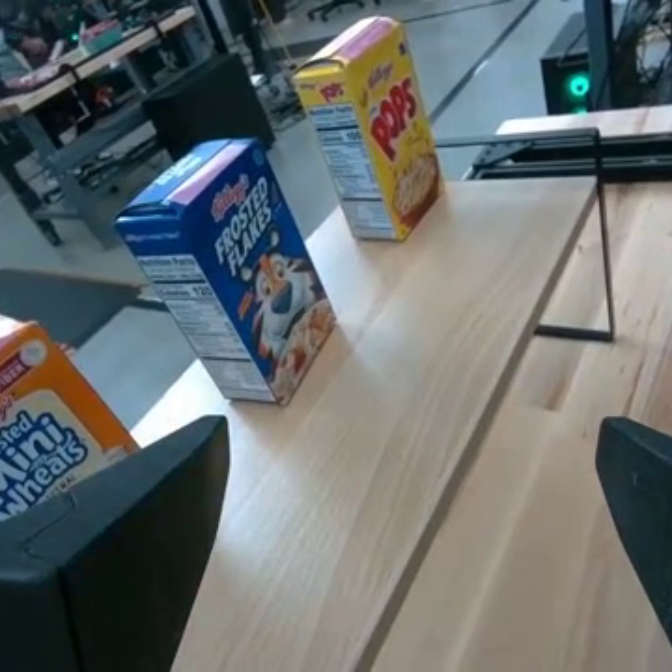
**Question:** is the blue cereal box at (206,224) on the left of the claw? (yes/no)
**Answer:** Yes

**Question:** From the camera's view, is the yellow box at (355,81) to the left of my hand? (yes/no)
**Answer:** Yes

**Question:** is the blue cereal box at (206,224) down or up from the yellow box at (355,81) in the frame
**Answer:** Down

